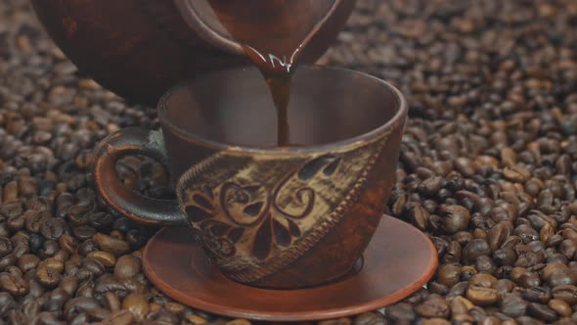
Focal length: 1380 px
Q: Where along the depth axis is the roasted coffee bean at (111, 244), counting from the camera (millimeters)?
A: 452 mm
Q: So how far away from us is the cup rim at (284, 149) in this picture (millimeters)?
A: 384 mm
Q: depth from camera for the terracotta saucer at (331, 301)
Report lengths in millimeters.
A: 407 mm
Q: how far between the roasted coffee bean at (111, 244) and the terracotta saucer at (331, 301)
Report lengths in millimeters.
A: 85 mm
